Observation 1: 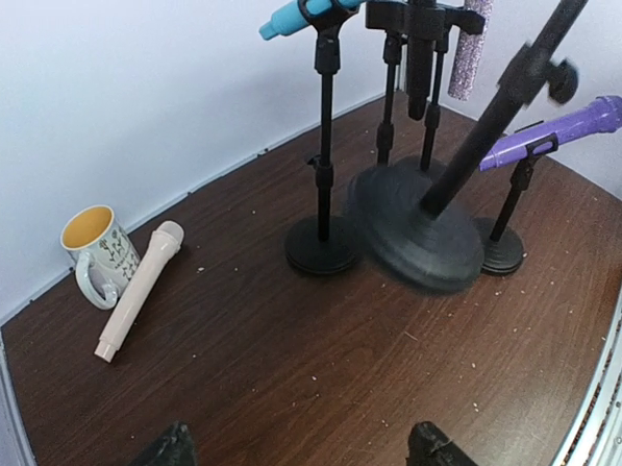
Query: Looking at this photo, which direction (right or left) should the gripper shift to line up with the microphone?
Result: right
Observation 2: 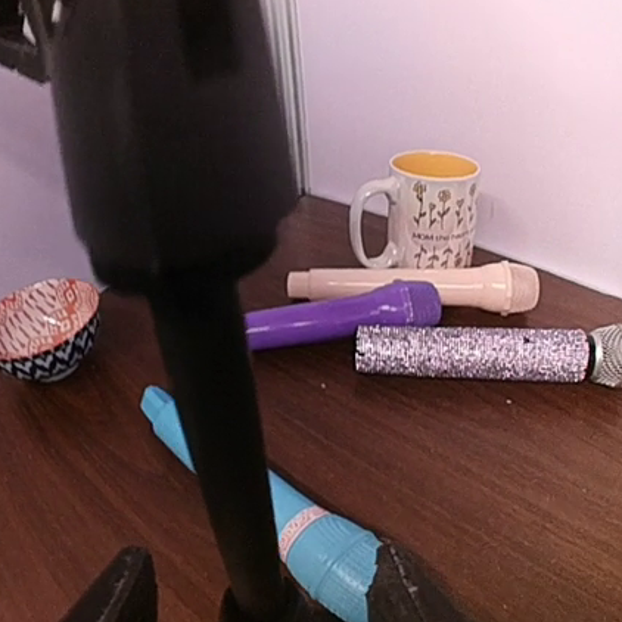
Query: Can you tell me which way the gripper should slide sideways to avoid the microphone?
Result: left
